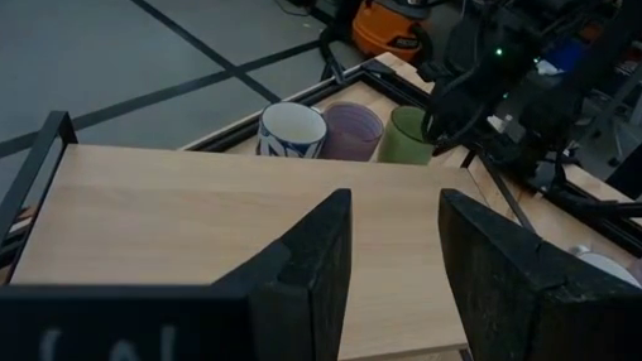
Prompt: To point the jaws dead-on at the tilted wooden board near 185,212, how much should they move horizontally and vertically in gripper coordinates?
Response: left: 15.2 cm; down: 10.8 cm

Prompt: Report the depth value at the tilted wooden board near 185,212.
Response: 32.0 cm

